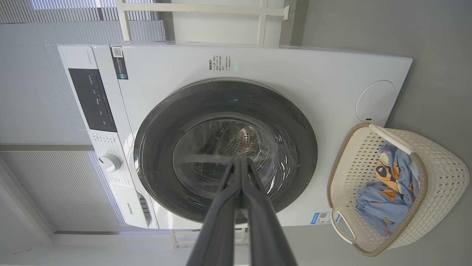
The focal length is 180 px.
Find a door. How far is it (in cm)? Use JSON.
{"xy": [154, 147], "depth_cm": 43.0}
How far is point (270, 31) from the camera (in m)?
1.162
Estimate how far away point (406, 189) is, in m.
0.373
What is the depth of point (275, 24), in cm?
114.2
